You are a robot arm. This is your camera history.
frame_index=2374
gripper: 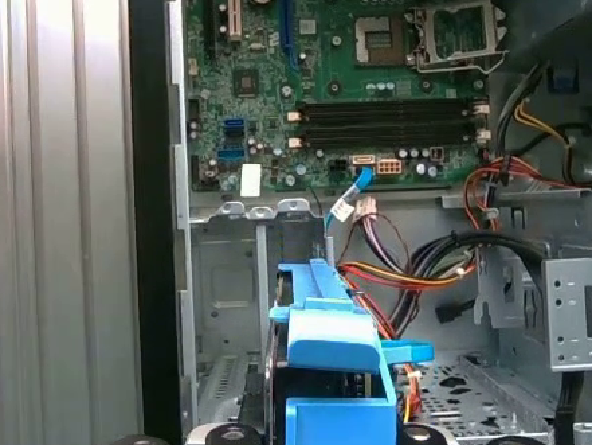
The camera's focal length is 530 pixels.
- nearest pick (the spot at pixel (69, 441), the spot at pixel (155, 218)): the spot at pixel (155, 218)
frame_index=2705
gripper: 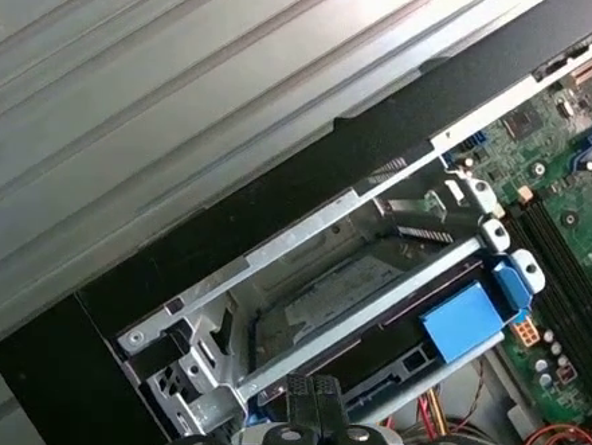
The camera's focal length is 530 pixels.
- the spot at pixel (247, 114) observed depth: 34.8 cm
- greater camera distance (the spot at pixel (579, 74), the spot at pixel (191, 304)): the spot at pixel (579, 74)
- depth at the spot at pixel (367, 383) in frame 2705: 20.2 cm
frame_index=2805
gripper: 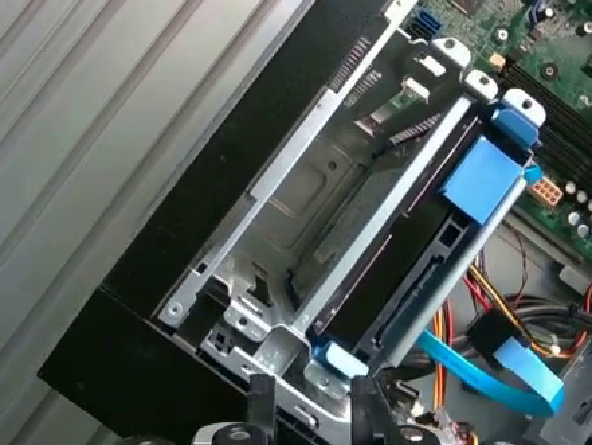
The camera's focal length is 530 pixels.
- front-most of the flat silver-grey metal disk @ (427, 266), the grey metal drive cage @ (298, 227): the flat silver-grey metal disk
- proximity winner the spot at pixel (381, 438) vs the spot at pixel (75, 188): the spot at pixel (381, 438)
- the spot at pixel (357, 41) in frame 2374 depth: 42.5 cm
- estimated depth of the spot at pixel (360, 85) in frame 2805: 27.1 cm
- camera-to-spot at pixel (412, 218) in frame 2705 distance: 28.9 cm
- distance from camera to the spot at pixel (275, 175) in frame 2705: 17.5 cm
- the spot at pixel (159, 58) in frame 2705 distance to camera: 34.2 cm
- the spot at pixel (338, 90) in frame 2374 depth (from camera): 42.6 cm
